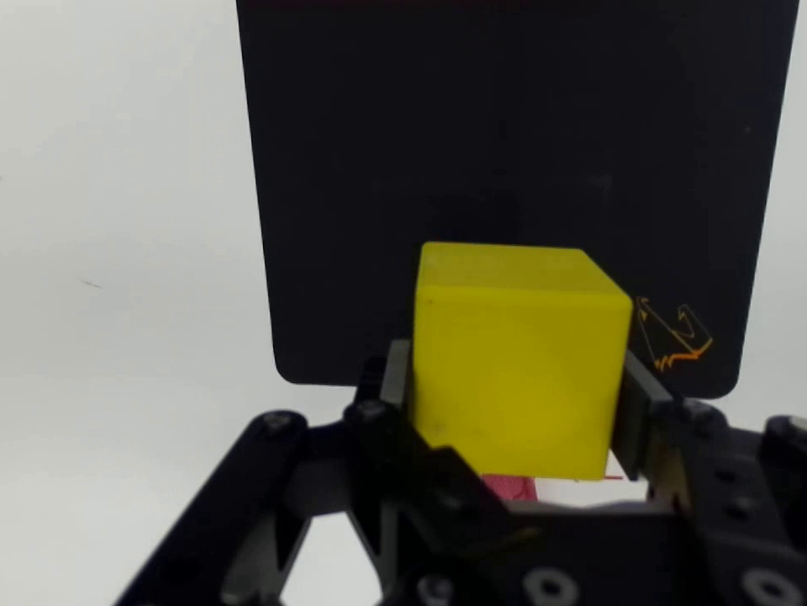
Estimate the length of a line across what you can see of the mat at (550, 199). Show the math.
True size ~ 37.1 cm
Edges: (258, 199), (767, 199)
Size in pixels = 767 - 258 = 509 px
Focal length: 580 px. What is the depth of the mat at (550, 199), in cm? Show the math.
Distance = focal length * true size / size in pixels = 580 * 37.1 / 509 = 42.3 cm
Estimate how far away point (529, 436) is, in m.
0.152
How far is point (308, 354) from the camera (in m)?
0.495
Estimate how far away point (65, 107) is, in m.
0.463
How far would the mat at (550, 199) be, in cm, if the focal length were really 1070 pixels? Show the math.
Distance = focal length * true size / size in pixels = 1070 * 37.1 / 509 = 78.0 cm
